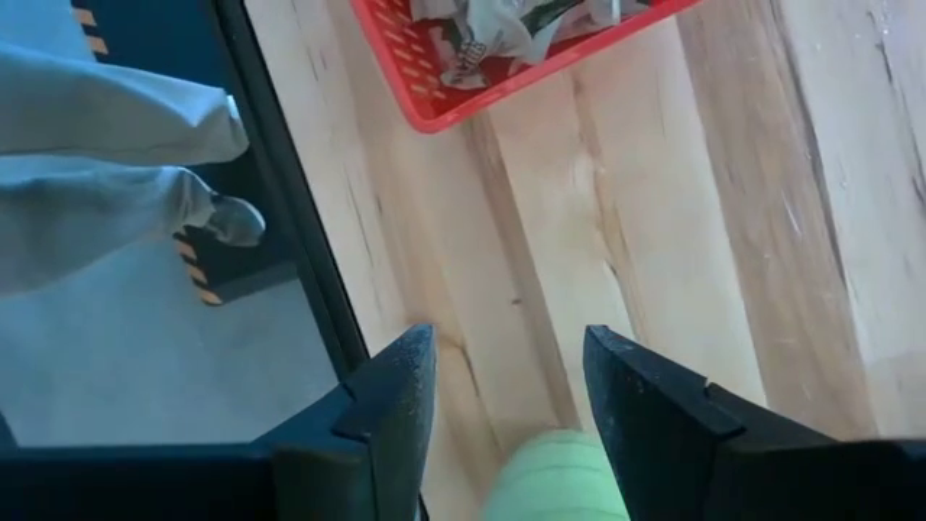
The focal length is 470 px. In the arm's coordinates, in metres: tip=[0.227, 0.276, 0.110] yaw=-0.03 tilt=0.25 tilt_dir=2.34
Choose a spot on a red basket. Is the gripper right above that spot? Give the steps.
Red basket: at (402, 71)
Spot straight below the gripper: (539, 256)
Offset right in the picture ≈ -0.047 m
Offset up in the picture ≈ 0.074 m
Picture right, in the arm's axes = (cos(yaw), sin(yaw)) = (cos(-0.03), sin(-0.03)) = (1.000, -0.030)
Picture up, in the arm's axes = (-sin(yaw), cos(yaw)) = (0.030, 1.000)
Move = offset right · picture right + offset up · picture up = -0.047 · (1.000, -0.030) + 0.074 · (0.030, 1.000) = (-0.045, 0.075) m
New position = tip + move = (0.227, 0.276) + (-0.045, 0.075) = (0.182, 0.351) m
Distance to move = √((-0.045)² + 0.075²) = 0.087 m
Lined up (within 0.02 m)? 0.087 ≥ 0.02, so no
